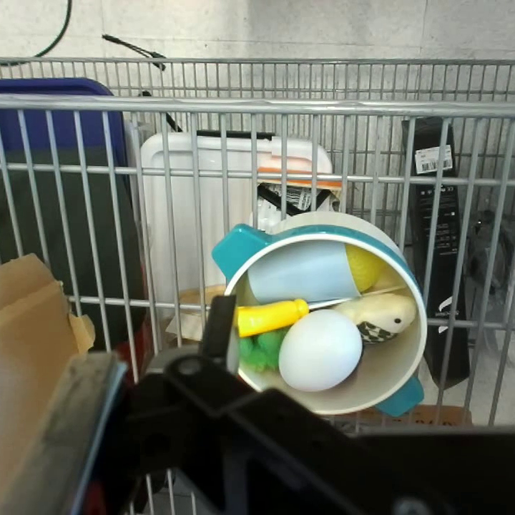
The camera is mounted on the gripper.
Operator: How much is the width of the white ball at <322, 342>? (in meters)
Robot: 0.053
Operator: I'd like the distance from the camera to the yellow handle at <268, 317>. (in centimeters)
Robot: 31.1
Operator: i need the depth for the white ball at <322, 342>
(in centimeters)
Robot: 29.9
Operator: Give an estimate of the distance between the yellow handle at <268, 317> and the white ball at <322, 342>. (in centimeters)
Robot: 3.6
